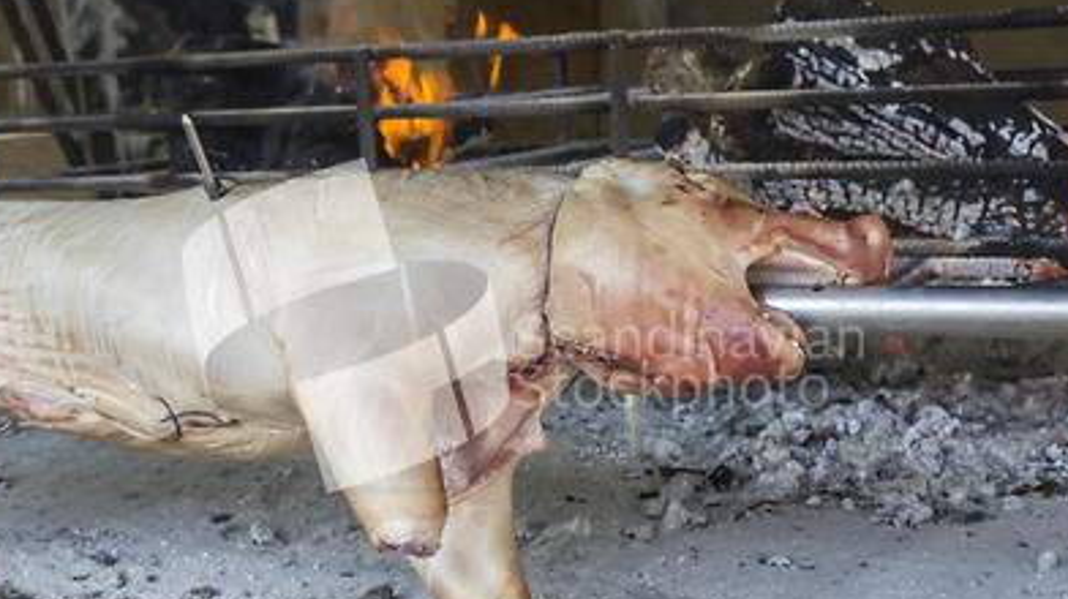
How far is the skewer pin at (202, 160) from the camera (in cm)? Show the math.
Endpoints: (180, 117), (226, 194)
True span ≈ 17.9 cm
Span in the image = √((226 - 180)² + (194 - 117)²) = 90 px
Focal length ≈ 1110 px
Depth = focal length · true span / span in the image = 1110 · 17.9 / 90 = 220.8 cm
